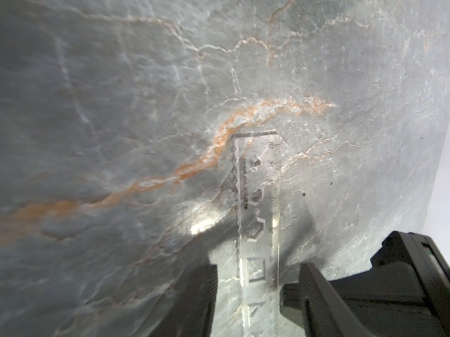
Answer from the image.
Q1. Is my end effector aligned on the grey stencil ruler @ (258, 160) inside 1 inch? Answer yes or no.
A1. No.

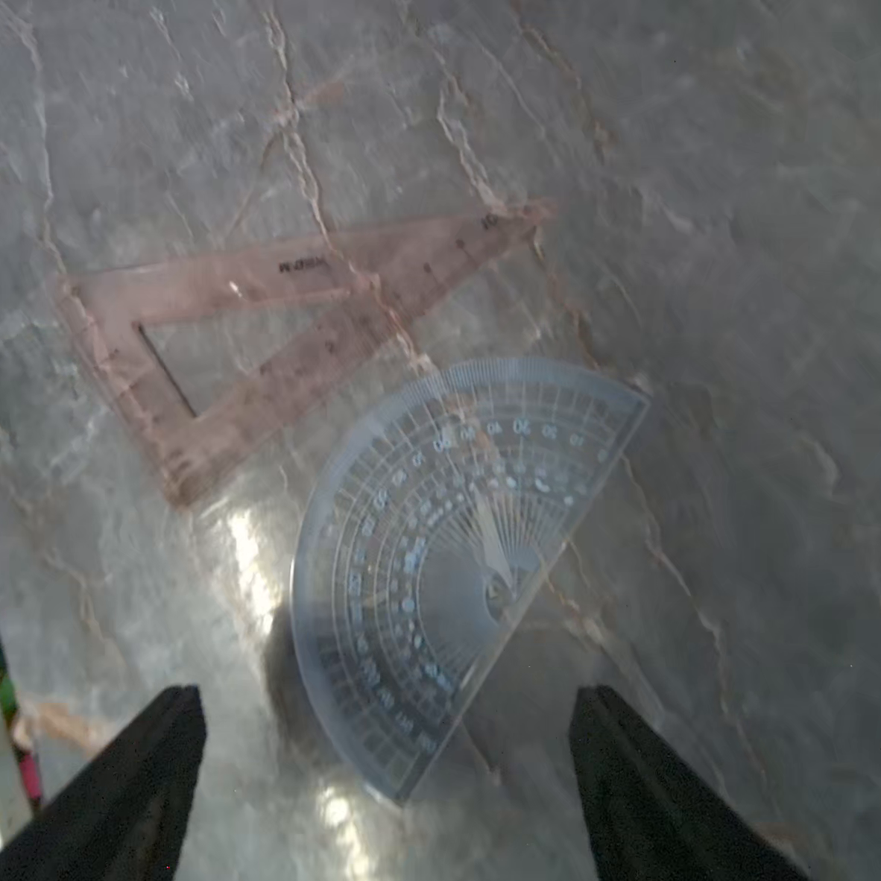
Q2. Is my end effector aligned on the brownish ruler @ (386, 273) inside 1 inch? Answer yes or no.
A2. No.

